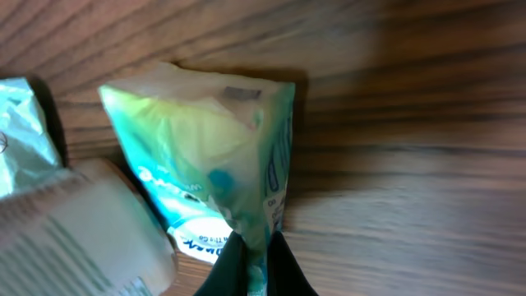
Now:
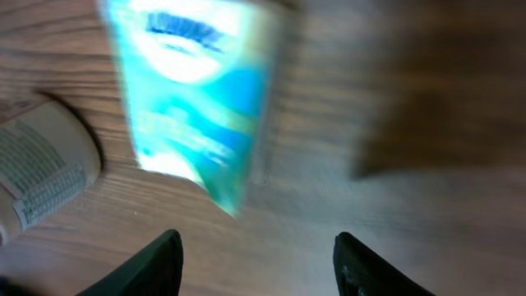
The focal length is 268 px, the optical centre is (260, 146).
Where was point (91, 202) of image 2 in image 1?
[185, 279]
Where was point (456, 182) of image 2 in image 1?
out of view
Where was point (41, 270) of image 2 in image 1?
out of view
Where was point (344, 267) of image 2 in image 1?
on the gripper
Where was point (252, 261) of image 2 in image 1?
out of view
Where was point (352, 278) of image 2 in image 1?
on the gripper
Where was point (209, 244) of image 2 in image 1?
out of view
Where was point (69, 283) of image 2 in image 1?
out of view
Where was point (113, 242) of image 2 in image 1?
out of view
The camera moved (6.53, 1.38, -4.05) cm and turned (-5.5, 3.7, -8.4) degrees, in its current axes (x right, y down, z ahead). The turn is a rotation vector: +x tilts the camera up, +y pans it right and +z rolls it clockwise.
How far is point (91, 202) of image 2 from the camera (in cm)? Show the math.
Match in image 1: (185, 279)
Lens distortion: small
Without the rotation = (185, 279) rotated by (5.5, -3.7, 8.4) degrees = (153, 238)
Disparity in x = 153 - 91 = 62 px
Pixels from centre = 153 - 260 = -107 px
Depth = (focal length * move right - pixels from centre * move ahead) / disparity = (268 * 6.53 - (-107) * (-4.05)) / 62 = (1750.04 - 433.35) / 62 = 1316.69 / 62 = 21.2 cm
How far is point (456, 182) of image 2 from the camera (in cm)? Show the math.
Match in image 1: out of view, so can't triangulate
Depth ~ 9.3 cm
